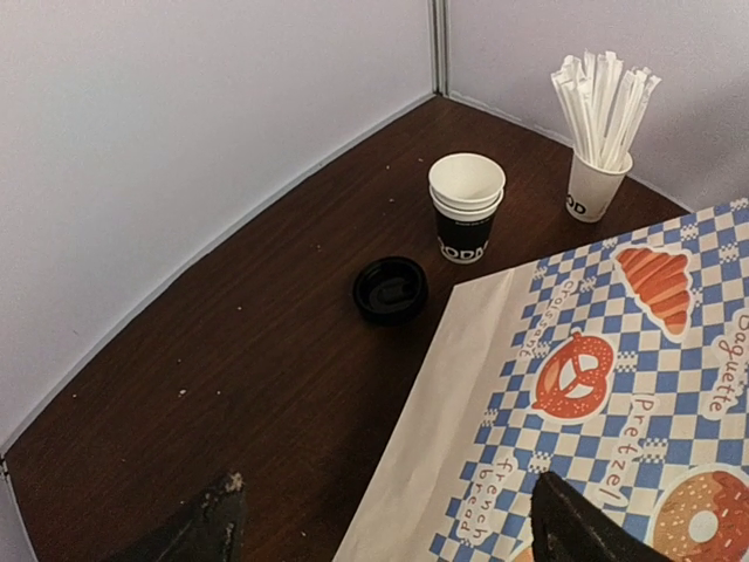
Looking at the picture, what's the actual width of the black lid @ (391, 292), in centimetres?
~9.0 cm
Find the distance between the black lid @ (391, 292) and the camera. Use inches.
~19.1 in
